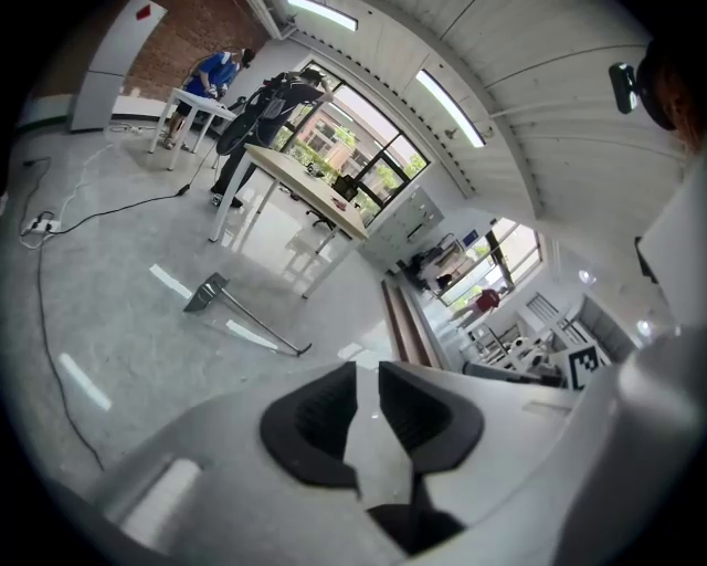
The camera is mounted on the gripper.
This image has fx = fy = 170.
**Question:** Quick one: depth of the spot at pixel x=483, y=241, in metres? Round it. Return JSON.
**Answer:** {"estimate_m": 4.20}

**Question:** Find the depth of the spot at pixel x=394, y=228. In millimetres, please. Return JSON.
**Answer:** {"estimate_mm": 3175}

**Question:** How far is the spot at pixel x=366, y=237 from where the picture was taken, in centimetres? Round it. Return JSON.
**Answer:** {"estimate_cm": 110}

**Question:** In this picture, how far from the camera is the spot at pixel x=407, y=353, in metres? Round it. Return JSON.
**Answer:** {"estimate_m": 1.73}

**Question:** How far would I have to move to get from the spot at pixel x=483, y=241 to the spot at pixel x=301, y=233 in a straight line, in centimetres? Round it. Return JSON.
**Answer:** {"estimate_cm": 495}

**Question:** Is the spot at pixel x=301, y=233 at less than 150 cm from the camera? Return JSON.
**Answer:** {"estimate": false}

